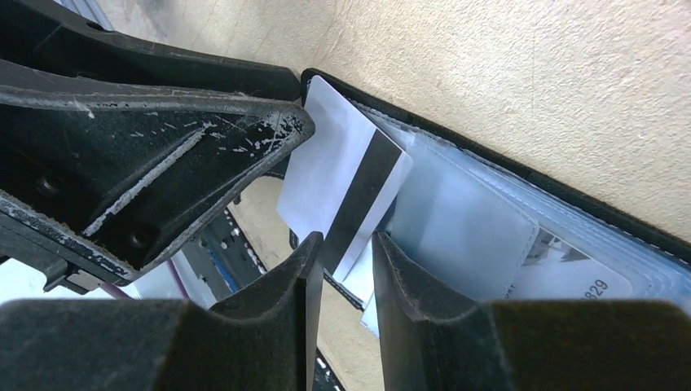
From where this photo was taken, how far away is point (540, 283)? 9.8 cm
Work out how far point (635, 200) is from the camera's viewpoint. 8.5 cm
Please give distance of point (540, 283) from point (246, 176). 9.9 cm
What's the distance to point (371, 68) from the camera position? 12.9 cm
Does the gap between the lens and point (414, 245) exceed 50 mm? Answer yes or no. yes
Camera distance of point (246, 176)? 12.5 cm
